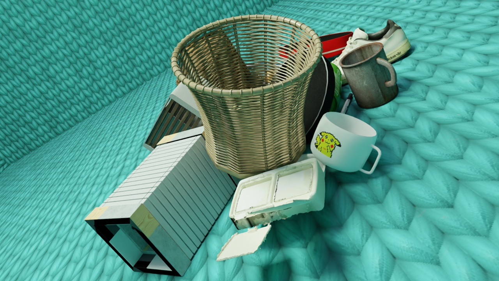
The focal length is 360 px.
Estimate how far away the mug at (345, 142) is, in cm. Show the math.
Opposite edges: (314, 132), (379, 157)
Physical size ≈ 11.3 cm
Size in pixels = √((379 − 314)² + (157 − 132)²) = 70 px
Distance = focal length × physical size / size in pixels = 360 × 11.3 / 70 = 58.1 cm
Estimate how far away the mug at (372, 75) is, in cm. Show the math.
Opposite edges: (357, 47), (383, 105)
Physical size ≈ 12.7 cm
Size in pixels = √((383 − 357)² + (105 − 47)²) = 64 px
Distance = focal length × physical size / size in pixels = 360 × 12.7 / 64 = 71.4 cm
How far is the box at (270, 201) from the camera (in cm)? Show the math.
Opposite edges: (217, 256), (324, 187)
Physical size ≈ 18.2 cm
Size in pixels = √((324 − 217)² + (256 − 187)²) = 127 px
Distance = focal length × physical size / size in pixels = 360 × 18.2 / 127 = 51.6 cm
